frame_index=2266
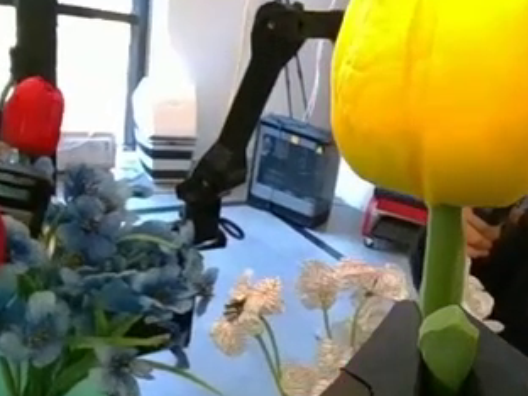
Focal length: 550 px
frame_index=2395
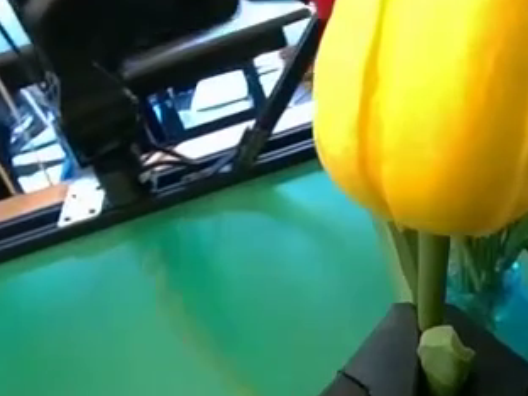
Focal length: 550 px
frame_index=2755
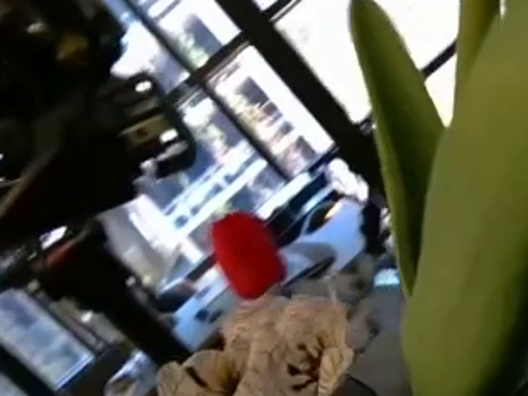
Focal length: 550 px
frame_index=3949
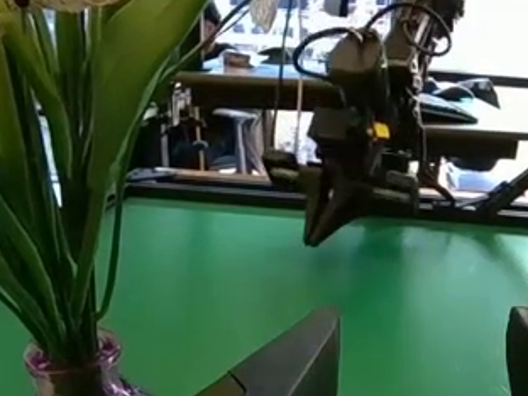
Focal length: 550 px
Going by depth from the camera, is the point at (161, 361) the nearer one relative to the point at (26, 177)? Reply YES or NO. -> NO
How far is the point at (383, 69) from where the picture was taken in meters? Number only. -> 0.581
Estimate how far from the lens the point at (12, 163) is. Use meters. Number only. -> 0.157
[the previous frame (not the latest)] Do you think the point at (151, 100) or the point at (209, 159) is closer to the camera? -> point at (151, 100)
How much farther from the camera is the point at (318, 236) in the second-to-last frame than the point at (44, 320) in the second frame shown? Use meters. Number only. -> 0.908
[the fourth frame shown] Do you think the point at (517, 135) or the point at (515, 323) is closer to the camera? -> point at (515, 323)
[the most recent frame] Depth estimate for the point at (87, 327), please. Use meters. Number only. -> 0.189
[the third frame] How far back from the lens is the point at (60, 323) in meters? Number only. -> 3.491
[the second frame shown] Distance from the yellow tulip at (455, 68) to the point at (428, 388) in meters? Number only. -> 0.047
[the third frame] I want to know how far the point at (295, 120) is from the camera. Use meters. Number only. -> 3.509
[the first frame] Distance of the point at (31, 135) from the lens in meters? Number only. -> 0.365
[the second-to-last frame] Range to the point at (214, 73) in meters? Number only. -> 3.448
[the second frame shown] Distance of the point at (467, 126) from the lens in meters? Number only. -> 0.067
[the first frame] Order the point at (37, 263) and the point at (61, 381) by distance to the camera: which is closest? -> point at (37, 263)
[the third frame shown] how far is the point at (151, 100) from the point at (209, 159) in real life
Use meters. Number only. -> 3.204
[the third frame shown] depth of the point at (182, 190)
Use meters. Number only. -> 3.402
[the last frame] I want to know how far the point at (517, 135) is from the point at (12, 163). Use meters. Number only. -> 1.147
